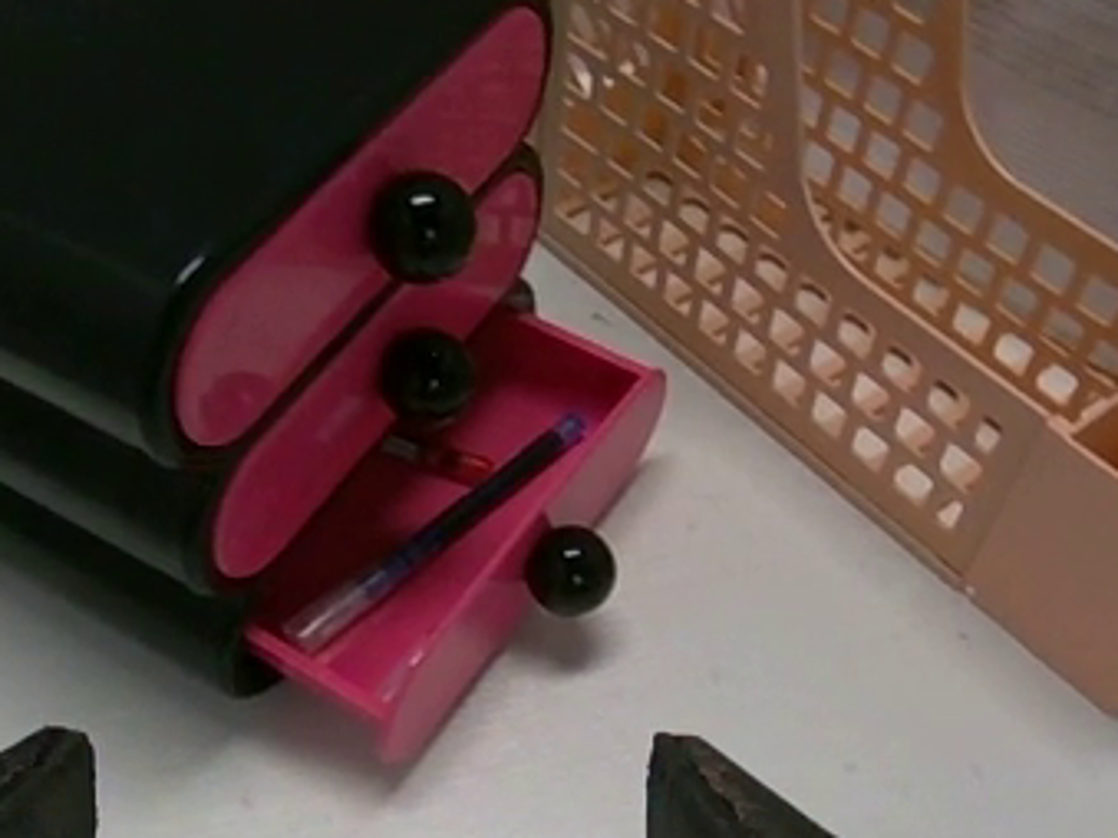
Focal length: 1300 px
Counting pixel rows from the top of the image, which of the round black knob at <423, 225> or the blue pen at <351, 602> has the higher row index? Answer: the blue pen
Placing ten identical items end to end, which would make the longer row: ten of the round black knob at <423, 225> or the organizer at <110, 160>? Answer: the organizer
Trimming the image upward from its lower edge, which of the round black knob at <423, 225> or the blue pen at <351, 602> is the first to be trimmed off? Answer: the blue pen
If the photo were rotated a quarter turn clockwise, would the organizer at <110, 160> end up nearer the top or bottom? Answer: top
